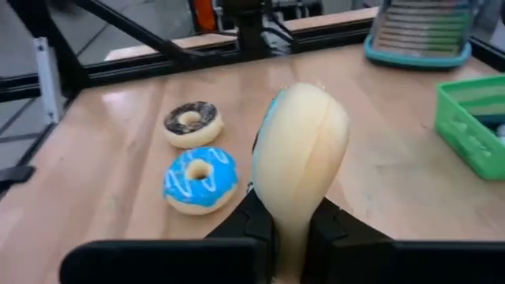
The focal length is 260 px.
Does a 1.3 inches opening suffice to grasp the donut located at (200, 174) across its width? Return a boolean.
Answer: False
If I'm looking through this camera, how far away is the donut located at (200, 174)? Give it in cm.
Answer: 28.6 centimetres
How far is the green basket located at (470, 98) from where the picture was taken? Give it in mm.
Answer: 299 millimetres
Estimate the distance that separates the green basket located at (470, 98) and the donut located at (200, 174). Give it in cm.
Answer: 32.9 centimetres
